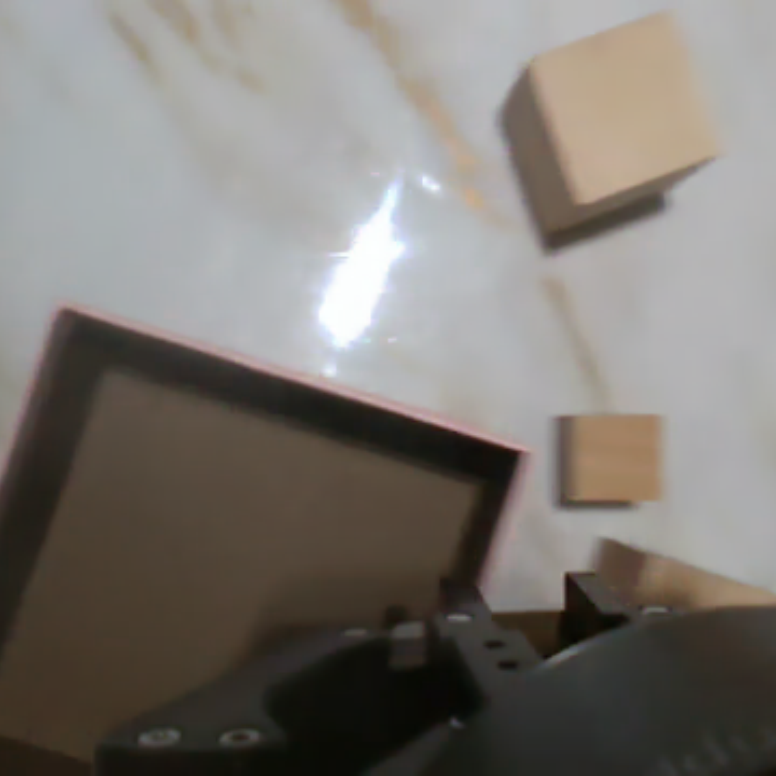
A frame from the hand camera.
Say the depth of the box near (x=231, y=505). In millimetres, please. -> 348 mm
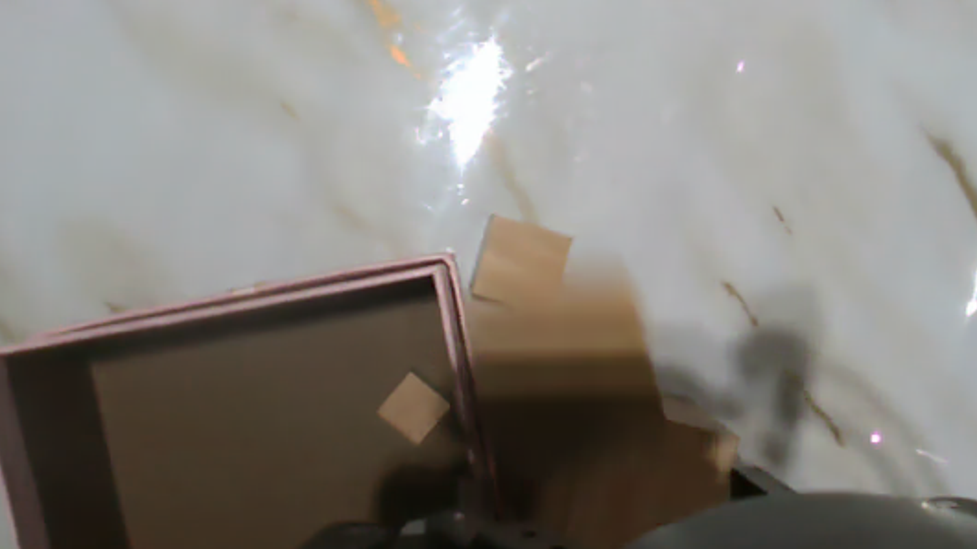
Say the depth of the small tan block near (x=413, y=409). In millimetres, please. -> 306 mm
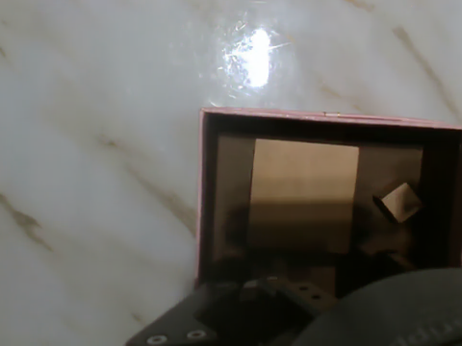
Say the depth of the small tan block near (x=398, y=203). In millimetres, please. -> 299 mm
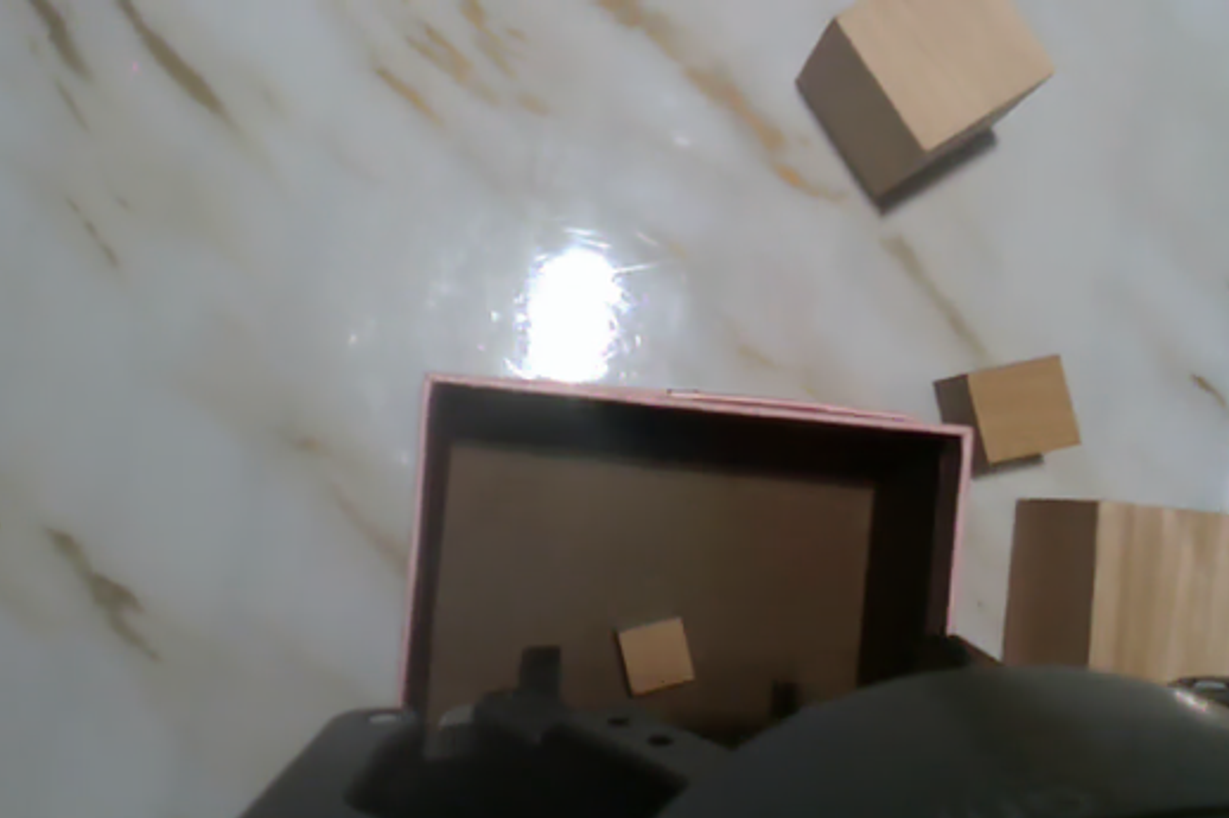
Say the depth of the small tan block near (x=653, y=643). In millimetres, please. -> 348 mm
